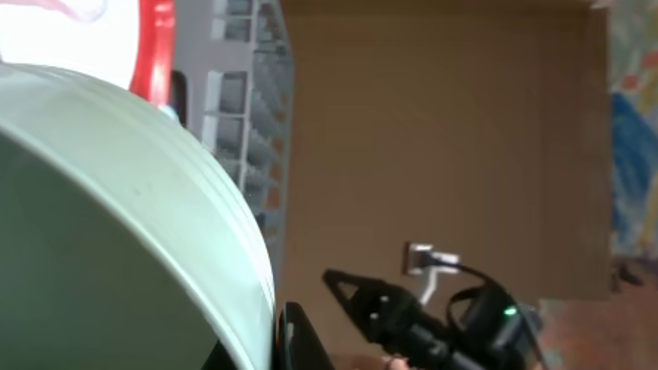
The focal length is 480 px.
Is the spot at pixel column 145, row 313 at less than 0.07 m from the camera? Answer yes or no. no
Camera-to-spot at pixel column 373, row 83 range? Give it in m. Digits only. 0.971
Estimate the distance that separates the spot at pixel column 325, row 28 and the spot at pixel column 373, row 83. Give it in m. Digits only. 0.149
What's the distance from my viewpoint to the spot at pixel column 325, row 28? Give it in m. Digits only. 0.961
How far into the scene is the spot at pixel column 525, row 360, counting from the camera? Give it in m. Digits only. 0.540
